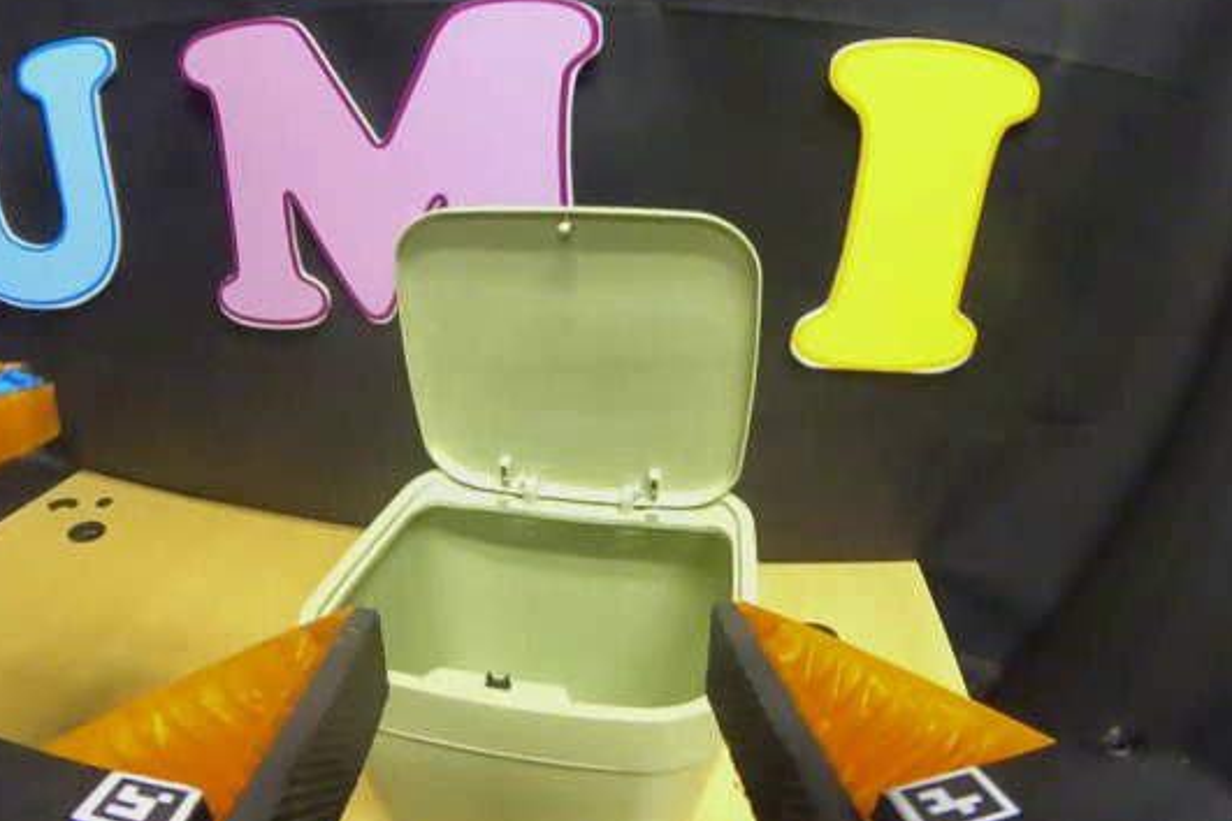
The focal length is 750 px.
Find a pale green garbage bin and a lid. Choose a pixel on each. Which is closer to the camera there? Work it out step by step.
Pale green garbage bin: at (546, 562), depth ≈ 45.6 cm
Lid: at (576, 311), depth ≈ 37.2 cm
Comparison: 37.2 < 45.6
Closer to the camera: lid
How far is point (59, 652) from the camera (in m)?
0.53
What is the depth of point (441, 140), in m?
0.54
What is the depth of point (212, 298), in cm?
65.1
